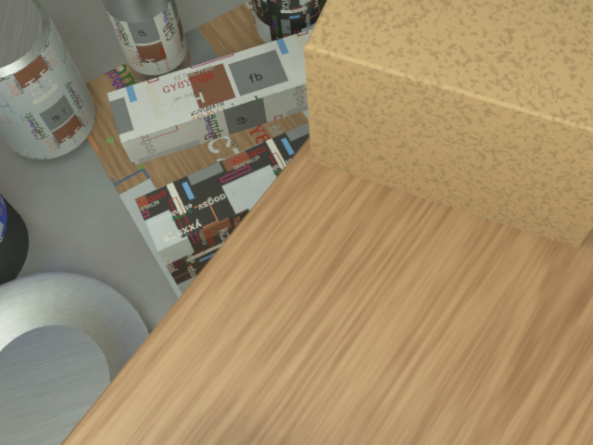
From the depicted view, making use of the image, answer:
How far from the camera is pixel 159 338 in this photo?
0.244 metres

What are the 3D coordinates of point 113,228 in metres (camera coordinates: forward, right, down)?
(0.538, -0.134, 0.004)

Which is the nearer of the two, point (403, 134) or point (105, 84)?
point (403, 134)

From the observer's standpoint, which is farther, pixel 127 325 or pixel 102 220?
pixel 102 220

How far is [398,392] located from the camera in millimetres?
232

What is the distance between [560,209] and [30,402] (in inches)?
14.99

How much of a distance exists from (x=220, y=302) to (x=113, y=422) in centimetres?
5.1

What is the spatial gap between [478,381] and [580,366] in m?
0.033

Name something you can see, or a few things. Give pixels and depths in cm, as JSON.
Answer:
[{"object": "box", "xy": [211, 99], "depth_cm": 53.8}]

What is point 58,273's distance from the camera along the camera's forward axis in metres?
0.505

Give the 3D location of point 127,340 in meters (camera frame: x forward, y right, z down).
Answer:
(0.487, -0.113, 0.079)

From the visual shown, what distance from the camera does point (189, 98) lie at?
539 millimetres

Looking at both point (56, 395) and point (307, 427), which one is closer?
point (307, 427)

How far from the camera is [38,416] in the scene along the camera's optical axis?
47.8 cm

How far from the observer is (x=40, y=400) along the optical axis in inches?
18.99

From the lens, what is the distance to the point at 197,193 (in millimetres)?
443

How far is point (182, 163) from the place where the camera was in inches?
21.96

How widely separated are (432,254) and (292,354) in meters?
0.059
